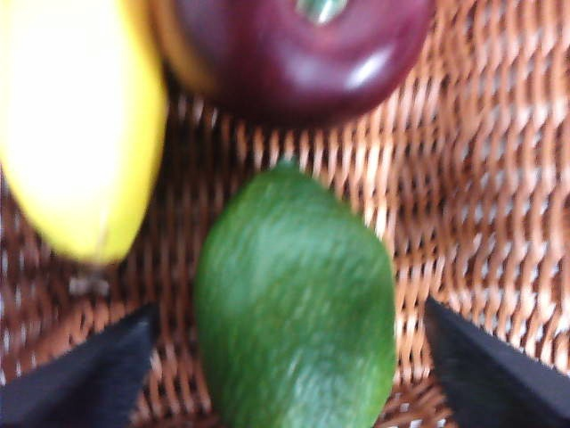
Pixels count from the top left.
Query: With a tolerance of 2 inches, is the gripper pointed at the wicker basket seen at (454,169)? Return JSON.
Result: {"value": false}
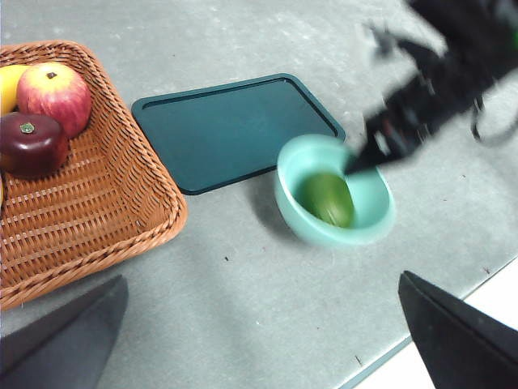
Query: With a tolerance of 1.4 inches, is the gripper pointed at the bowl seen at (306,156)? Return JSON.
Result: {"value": false}
